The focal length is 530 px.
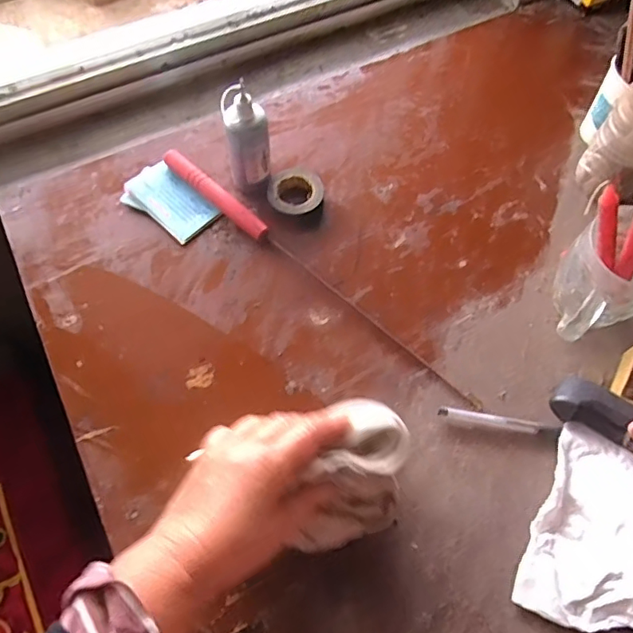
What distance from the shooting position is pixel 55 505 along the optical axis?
2.057 ft

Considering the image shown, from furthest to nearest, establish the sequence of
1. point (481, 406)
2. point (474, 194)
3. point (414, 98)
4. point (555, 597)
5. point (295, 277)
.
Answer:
point (414, 98)
point (474, 194)
point (295, 277)
point (481, 406)
point (555, 597)

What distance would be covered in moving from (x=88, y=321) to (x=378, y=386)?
0.27 metres

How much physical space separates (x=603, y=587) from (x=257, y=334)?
335mm

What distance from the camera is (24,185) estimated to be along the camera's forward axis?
0.56 m

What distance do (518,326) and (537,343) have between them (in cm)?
2.2

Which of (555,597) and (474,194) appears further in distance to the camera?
(474,194)

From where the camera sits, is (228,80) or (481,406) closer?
(481,406)

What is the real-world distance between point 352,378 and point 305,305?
0.08 meters

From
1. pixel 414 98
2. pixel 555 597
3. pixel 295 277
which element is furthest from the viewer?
pixel 414 98

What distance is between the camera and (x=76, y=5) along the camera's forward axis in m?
2.21

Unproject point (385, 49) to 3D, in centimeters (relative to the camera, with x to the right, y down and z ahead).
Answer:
(8.7, -33.6, 66.5)

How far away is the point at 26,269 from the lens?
51.2 cm

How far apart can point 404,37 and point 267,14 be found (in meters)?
0.18

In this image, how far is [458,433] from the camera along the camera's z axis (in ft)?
1.46

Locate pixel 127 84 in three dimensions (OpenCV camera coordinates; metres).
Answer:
(-0.224, -0.276, 0.628)

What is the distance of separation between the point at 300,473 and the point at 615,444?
0.27 m

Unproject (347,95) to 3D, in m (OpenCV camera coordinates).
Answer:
(0.037, -0.258, 0.618)

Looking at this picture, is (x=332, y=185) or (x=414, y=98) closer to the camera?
(x=332, y=185)

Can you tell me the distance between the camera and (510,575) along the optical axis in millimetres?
400

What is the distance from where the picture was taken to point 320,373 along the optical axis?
0.47 metres

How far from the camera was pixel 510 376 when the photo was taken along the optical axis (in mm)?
470

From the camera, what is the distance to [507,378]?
47.0 cm
